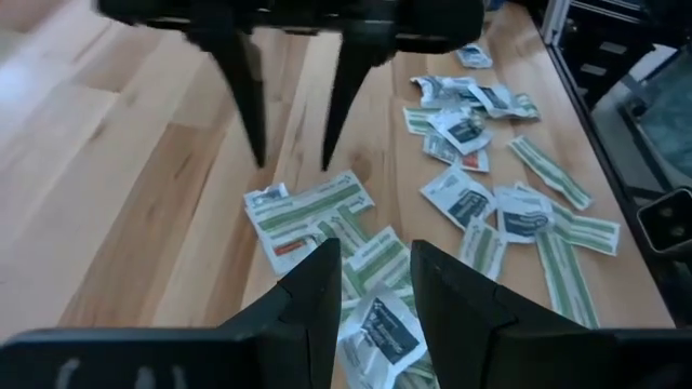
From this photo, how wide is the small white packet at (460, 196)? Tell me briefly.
4.9 cm, roughly.
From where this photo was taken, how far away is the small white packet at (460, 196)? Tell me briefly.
Close to 28.4 cm.
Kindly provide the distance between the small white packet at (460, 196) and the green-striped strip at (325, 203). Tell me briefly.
Approximately 11.1 cm.
